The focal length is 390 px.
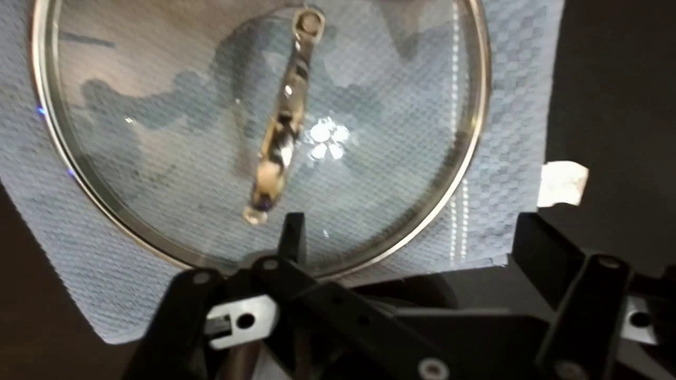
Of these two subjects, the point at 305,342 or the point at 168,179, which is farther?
the point at 168,179

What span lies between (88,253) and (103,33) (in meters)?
0.15

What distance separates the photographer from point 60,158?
230 mm

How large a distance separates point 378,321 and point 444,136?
0.635 feet

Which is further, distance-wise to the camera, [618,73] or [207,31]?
[618,73]

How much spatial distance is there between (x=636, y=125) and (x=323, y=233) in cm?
24.1

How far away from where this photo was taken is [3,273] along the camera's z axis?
0.876 ft

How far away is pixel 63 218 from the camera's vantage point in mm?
250

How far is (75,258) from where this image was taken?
0.26m

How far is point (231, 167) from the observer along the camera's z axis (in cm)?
25.1

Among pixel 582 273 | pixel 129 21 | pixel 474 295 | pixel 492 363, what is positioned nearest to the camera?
pixel 492 363

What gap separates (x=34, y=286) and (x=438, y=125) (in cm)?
30.2

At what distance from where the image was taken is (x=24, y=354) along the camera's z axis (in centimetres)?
30.5

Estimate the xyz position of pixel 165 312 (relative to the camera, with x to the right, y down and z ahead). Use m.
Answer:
(-0.043, 0.029, 0.094)

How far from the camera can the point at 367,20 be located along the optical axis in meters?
0.22

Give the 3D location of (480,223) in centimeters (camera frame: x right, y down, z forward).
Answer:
(10.5, 2.4, 29.2)

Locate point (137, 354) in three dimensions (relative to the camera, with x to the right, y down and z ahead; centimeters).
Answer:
(-4.3, 3.5, 8.3)

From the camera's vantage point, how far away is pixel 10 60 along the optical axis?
0.669ft

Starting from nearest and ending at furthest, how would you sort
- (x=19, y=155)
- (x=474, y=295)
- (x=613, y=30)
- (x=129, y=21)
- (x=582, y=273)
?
1. (x=582, y=273)
2. (x=129, y=21)
3. (x=19, y=155)
4. (x=613, y=30)
5. (x=474, y=295)

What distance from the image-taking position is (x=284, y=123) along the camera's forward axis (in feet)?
0.60

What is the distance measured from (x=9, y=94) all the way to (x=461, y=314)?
0.25 metres

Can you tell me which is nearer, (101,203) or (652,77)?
(101,203)

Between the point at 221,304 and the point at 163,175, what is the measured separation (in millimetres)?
167
